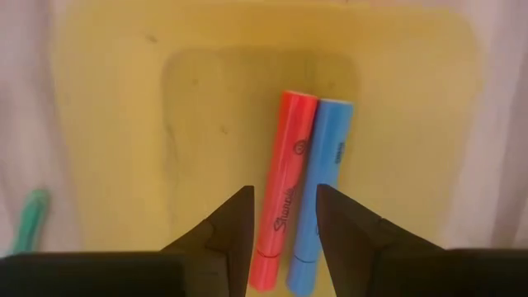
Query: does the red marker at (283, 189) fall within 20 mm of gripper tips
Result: no
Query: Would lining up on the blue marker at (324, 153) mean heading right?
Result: yes
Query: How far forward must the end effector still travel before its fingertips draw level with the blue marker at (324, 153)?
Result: 37 mm
